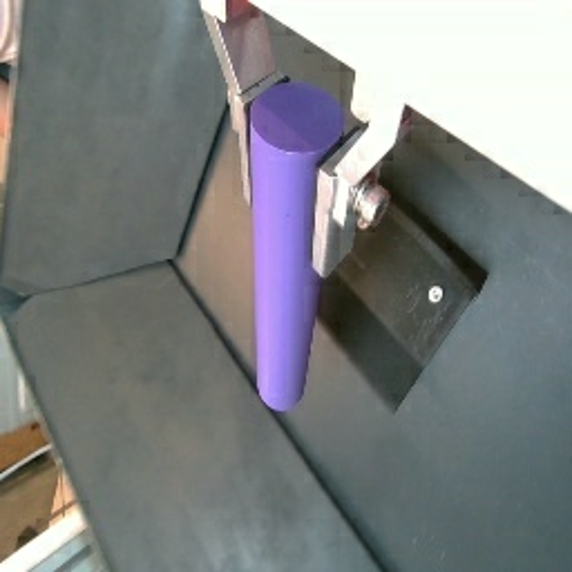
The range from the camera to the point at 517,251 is 25.6 cm.
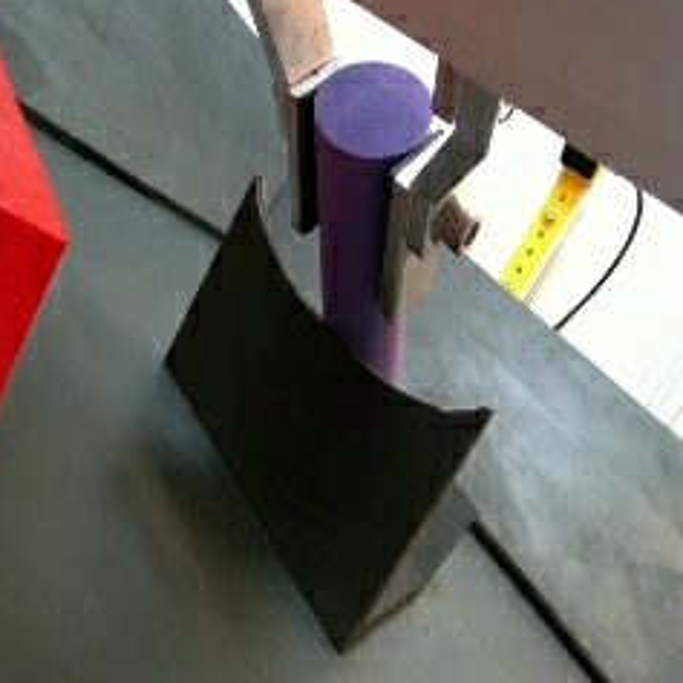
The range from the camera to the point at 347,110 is 11.9 cm.
